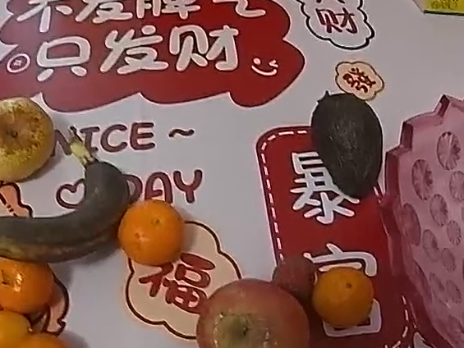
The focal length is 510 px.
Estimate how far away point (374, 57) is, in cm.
47.1
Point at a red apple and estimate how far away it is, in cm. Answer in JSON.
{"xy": [252, 333], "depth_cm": 27.2}
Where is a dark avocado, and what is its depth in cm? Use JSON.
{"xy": [346, 143], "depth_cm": 35.3}
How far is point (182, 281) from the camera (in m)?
0.349
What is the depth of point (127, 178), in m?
0.402
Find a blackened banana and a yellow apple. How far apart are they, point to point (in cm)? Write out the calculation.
Blackened banana: at (62, 222), depth ≈ 32.3 cm
Yellow apple: at (12, 139), depth ≈ 37.4 cm
Difference in the image plane ≈ 8.1 cm
Depth difference = 37.4 − 32.3 = 5.1 cm
Total distance = √(difference in the image plane² + depth difference²) = √(8.1² + 5.1²) = 9.6 cm
